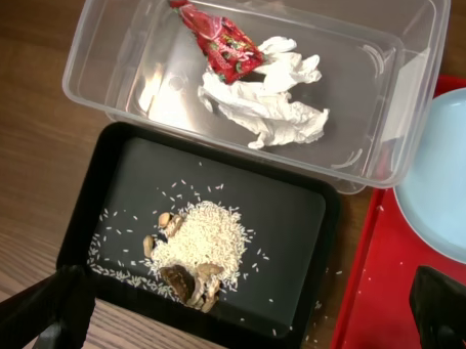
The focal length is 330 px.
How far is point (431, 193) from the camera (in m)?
0.355
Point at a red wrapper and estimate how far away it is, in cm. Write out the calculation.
Location: (235, 56)
Endpoints: (199, 45), (230, 20)
Size in pixels = √((230 − 199)² + (45 − 20)²) = 40 px
Real size ≈ 4.6 cm
Distance from the camera = focal length × real size ÷ size in pixels = 330 × 4.6 ÷ 40 = 37.9 cm
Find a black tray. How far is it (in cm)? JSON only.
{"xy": [143, 160], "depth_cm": 39.3}
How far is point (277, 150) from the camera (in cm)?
37.7
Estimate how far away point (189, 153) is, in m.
0.388
